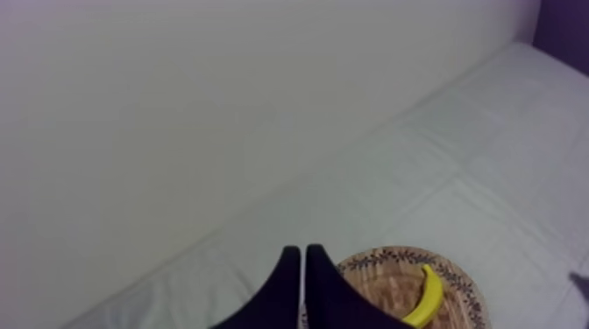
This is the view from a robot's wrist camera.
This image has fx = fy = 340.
(1) How much farther away does the spot at pixel (204, 172) sit than the spot at pixel (74, 143), in mm? Answer in a sentence.
Solution: The distance from the camera to the spot at pixel (204, 172) exceeds that to the spot at pixel (74, 143) by 150 millimeters.
(2) How much farther away does the spot at pixel (459, 72) sit than the spot at pixel (549, 263), in mm? Answer in a sentence.
Solution: The distance from the camera to the spot at pixel (459, 72) exceeds that to the spot at pixel (549, 263) by 389 millimeters.
(3) How much farther away does the spot at pixel (220, 290) sit than the spot at pixel (74, 146), in mm? Answer in a sentence.
Solution: The distance from the camera to the spot at pixel (220, 290) exceeds that to the spot at pixel (74, 146) by 203 millimeters.
